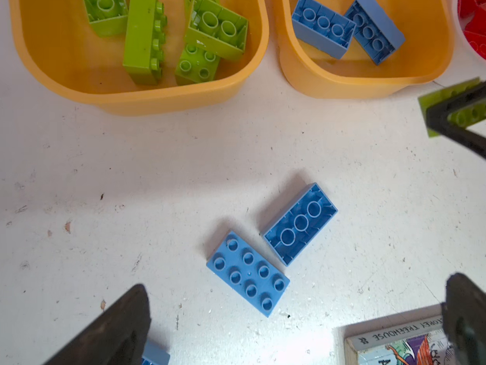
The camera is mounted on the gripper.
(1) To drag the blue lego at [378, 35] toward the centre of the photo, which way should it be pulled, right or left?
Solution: Left.
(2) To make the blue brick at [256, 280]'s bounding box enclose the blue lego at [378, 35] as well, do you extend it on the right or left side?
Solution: Right.
